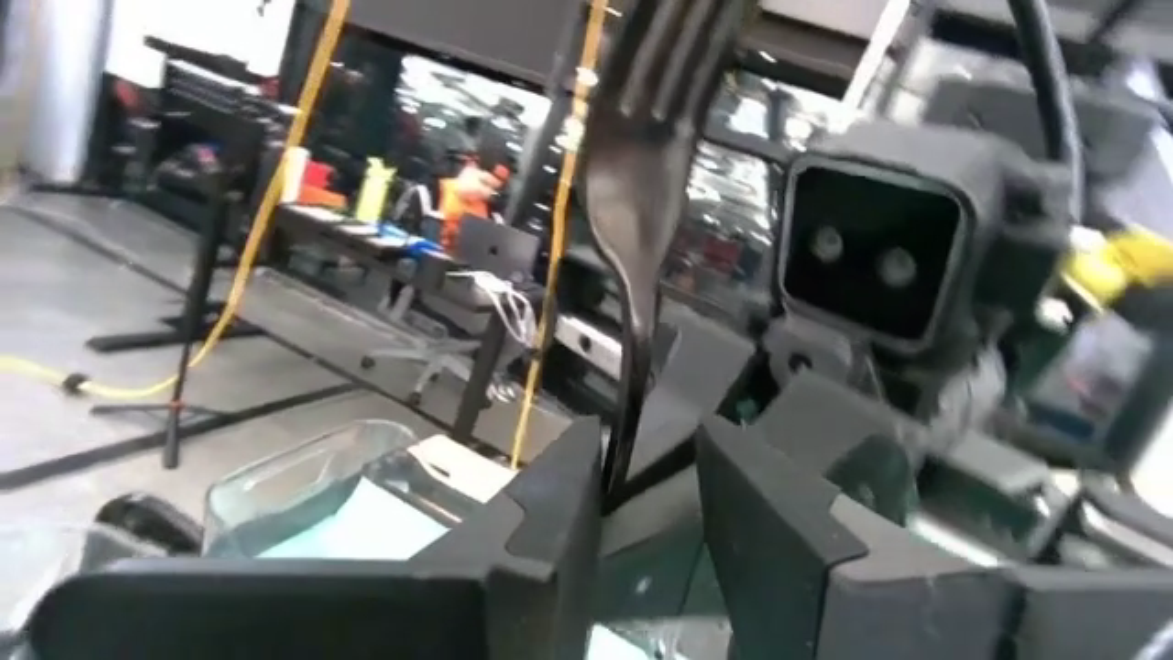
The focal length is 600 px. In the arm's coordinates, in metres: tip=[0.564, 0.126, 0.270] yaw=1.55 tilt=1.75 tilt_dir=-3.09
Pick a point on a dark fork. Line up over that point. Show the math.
Dark fork: at (666, 63)
Going straight down, the gripper lands at: (608, 532)
Error right in the picture ≈ -0.021 m, after correcting for the viewing angle (in raw pixels, the point is right of the landing spot)
Error up in the picture ≈ 0.003 m
Picture right, in the arm's axes = (cos(yaw), sin(yaw)) = (cos(1.55), sin(1.55)) = (0.021, 1.000)
Picture up, in the arm's axes = (-sin(yaw), cos(yaw)) = (-1.000, 0.021)
Move = error right × picture right + error up × picture up = -0.021 × (0.021, 1.000) + 0.003 × (-1.000, 0.021) = (-0.003, -0.021) m
Goal = tip + move = (0.564, 0.126) + (-0.003, -0.021) = (0.561, 0.105) m
Length of the move = √((-0.003)² + (-0.021)²) = 0.021 m
Already lined up (within 0.02 m)? 0.021 ≥ 0.02, so no
